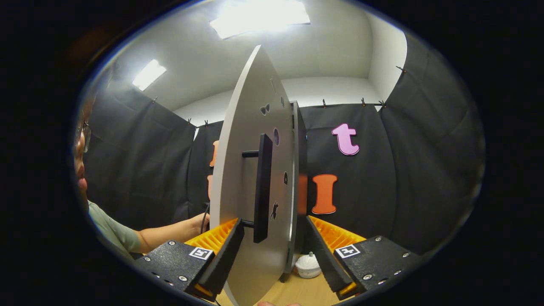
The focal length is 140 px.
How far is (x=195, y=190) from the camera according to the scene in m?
0.744

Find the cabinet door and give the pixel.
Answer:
(242, 178)

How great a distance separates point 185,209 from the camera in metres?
0.696

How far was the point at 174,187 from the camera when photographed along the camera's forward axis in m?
0.694

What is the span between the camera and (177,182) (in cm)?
72.4

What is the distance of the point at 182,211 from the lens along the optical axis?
676 mm

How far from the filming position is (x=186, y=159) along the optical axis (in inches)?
31.85

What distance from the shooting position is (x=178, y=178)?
0.735 meters
